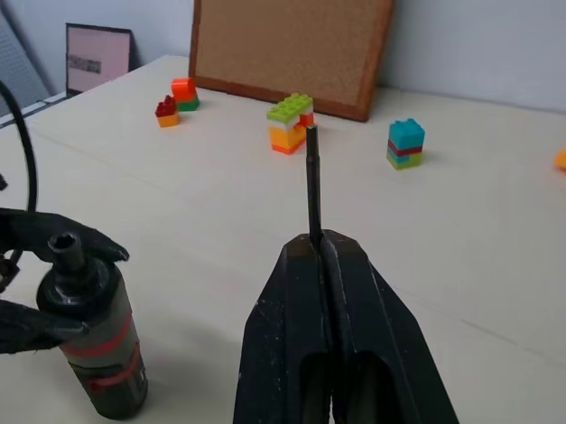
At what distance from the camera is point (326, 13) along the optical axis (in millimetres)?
535

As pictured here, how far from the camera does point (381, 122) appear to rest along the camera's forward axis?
0.53 metres

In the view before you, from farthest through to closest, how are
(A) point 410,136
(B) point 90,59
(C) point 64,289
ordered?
(B) point 90,59 → (A) point 410,136 → (C) point 64,289

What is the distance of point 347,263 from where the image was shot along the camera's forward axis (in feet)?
0.25

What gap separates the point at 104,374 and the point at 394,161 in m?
0.37

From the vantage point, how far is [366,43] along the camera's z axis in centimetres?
51.0

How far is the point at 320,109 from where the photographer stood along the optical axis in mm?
566

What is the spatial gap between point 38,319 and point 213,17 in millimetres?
631

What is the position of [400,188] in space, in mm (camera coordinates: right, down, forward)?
(135, -28, 414)

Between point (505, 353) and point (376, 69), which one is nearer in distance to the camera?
point (505, 353)

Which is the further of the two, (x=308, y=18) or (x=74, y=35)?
(x=74, y=35)

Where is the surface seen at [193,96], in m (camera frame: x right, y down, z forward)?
(-0.154, -0.199, 0.617)

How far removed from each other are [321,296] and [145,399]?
0.798 feet

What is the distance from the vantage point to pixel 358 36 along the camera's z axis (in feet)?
1.69

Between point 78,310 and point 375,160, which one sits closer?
point 78,310

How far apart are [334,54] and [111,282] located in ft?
1.56

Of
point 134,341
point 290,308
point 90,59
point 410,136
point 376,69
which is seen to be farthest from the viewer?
point 90,59

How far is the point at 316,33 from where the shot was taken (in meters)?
0.55

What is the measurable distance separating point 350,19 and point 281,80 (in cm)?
14.3

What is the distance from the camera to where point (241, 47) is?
0.63 meters

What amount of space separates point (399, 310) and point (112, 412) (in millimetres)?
248

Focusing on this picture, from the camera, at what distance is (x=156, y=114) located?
56.8cm

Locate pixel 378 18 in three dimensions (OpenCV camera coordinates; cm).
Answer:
(13.2, -26.8, 49.4)
